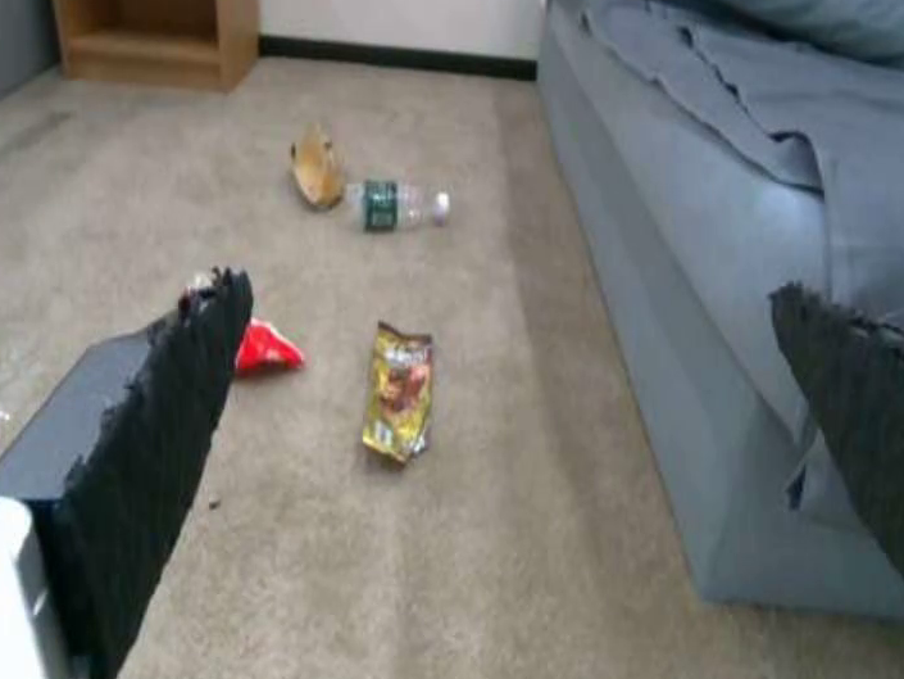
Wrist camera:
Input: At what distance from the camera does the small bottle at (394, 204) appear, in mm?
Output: 1069 millimetres.
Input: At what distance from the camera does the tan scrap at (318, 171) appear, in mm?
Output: 1149 millimetres.
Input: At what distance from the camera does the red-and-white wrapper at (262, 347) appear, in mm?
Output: 757 millimetres.
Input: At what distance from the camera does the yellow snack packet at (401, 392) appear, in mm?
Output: 763 millimetres.
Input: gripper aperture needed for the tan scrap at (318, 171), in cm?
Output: 9 centimetres.
